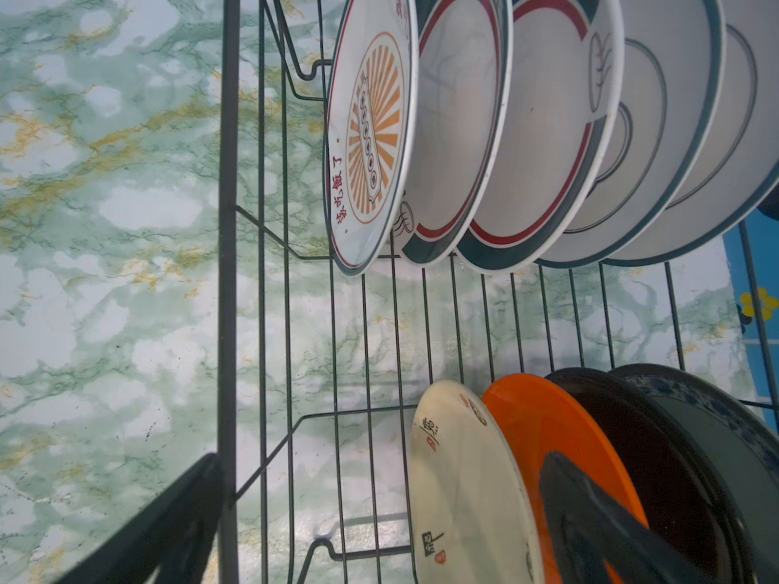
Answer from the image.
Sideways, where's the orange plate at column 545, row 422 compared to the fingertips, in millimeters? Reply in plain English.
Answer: The left/right displacement of the orange plate at column 545, row 422 relative to the tool tip is 107 mm right.
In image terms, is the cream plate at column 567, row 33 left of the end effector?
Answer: No.
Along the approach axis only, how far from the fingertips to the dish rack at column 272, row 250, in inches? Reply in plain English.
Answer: Along where the gripper points, the separation between its tips and the dish rack at column 272, row 250 is 8.4 in.
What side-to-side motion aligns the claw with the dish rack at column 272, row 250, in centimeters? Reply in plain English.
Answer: Lining my fingers up with the dish rack at column 272, row 250 takes a sideways move of 9.3 cm left.
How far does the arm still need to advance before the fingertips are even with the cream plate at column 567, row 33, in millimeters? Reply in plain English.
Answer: The fingertips would draw level with the cream plate at column 567, row 33 after a forward move of 113 mm.
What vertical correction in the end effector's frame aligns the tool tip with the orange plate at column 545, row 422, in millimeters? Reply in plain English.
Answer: The up/down move of the end effector in its own frame that lines it up with the orange plate at column 545, row 422 is 77 mm down.
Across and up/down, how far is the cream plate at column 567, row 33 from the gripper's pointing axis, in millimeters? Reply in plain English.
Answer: The alignment correction needed for the cream plate at column 567, row 33 in the tool frame is 84 mm right and 117 mm up.
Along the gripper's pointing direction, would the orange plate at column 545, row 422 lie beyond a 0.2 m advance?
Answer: No.
